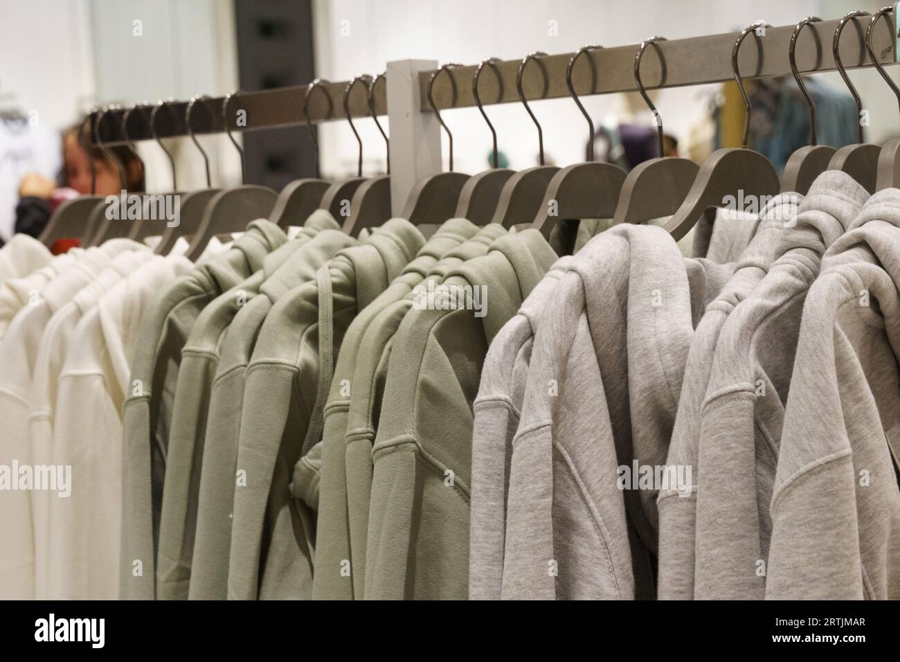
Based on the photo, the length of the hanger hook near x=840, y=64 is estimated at 0.14m.
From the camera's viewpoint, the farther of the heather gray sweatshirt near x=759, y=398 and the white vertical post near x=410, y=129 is the white vertical post.
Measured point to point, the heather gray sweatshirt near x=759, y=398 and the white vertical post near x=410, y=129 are 0.73m apart.
